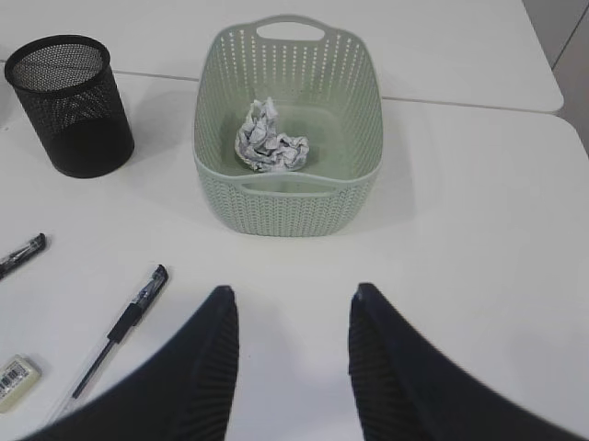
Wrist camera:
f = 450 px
From the tips of the fingers, how far is it to the basket at (286,197) in inches? Answer: 8.6 inches
